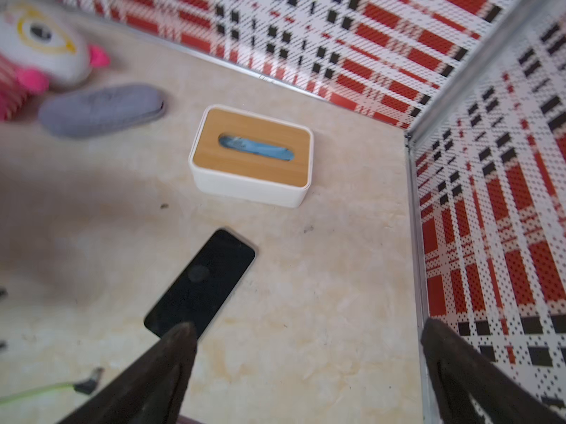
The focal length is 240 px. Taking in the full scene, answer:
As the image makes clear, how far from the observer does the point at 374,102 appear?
1.836 ft

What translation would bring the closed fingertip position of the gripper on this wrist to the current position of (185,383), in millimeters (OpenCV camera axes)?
(-47, 12, 0)

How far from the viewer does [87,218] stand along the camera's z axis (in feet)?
1.176

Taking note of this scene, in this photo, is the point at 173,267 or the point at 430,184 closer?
the point at 173,267

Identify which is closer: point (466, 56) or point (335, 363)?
point (335, 363)

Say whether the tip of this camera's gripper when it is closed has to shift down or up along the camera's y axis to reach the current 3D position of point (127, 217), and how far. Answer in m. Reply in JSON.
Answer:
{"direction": "up", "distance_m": 0.042}

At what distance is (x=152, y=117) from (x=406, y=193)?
1.629 feet

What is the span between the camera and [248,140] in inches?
15.22

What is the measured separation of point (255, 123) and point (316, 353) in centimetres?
34.0

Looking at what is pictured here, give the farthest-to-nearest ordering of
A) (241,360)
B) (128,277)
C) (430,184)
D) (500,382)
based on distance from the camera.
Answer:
(430,184)
(128,277)
(241,360)
(500,382)

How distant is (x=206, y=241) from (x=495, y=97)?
1.774 ft

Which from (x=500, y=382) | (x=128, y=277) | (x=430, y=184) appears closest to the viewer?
(x=500, y=382)

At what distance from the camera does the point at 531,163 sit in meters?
0.299

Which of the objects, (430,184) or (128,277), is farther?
(430,184)

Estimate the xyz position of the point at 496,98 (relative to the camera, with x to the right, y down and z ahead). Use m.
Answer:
(0.375, -0.186, 0.377)

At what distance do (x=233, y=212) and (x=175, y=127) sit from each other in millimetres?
188

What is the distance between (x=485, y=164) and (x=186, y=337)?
1.612ft

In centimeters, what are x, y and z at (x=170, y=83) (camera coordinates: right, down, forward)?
(-21.7, -23.5, 48.8)

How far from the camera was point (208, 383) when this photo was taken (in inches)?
11.85

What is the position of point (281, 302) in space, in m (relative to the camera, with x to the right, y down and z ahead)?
(-0.001, 0.123, 0.351)

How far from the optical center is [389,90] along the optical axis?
52.7cm

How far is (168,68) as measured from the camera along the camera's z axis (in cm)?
50.4

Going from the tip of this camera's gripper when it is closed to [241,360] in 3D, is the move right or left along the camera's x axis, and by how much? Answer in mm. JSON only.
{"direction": "left", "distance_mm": 62}

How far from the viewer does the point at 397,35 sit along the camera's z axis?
437mm

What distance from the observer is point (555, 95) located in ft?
0.929

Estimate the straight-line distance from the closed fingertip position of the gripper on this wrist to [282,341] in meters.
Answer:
0.263

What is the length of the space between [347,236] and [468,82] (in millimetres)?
380
